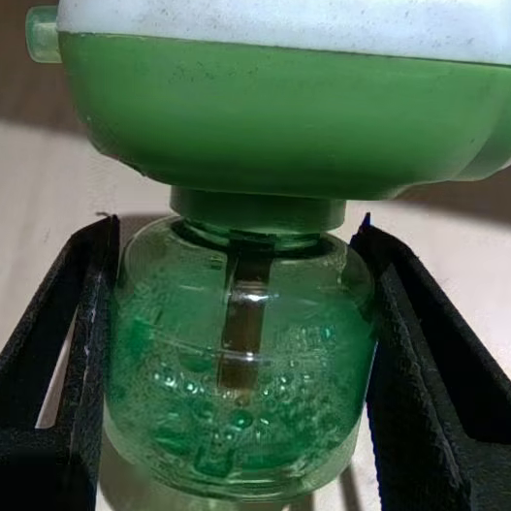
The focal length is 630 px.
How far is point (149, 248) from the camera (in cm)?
11.1
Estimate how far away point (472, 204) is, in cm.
18.8
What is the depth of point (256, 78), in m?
0.082
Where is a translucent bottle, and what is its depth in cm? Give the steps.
Position in the image: (242, 345)
Opposite edges: (225, 498), (255, 233)
Apparent size = √((255 - 225)² + (498 - 233)²) = 267 px
True size ≈ 4.5 cm
Depth = focal length · true size / apparent size = 630 · 4.5 / 267 = 10.6 cm
